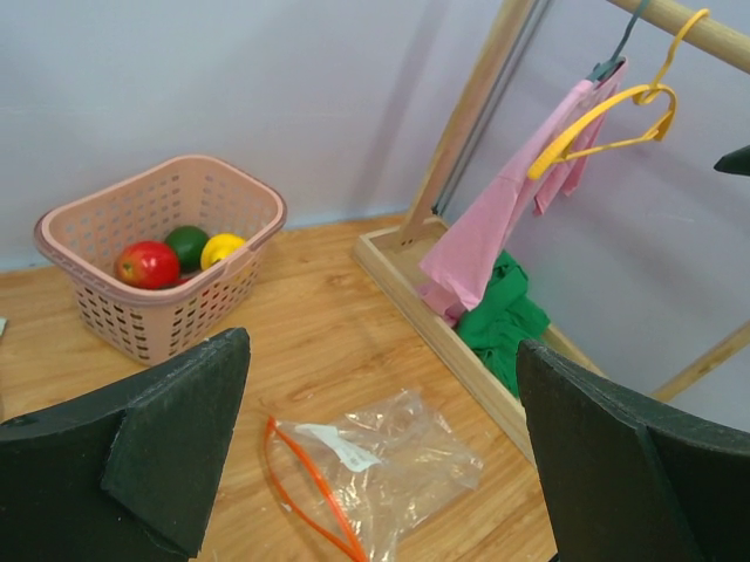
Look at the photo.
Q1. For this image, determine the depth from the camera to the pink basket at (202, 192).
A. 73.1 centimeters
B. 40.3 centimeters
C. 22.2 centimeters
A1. A

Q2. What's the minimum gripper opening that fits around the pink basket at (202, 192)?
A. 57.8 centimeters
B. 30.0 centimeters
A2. B

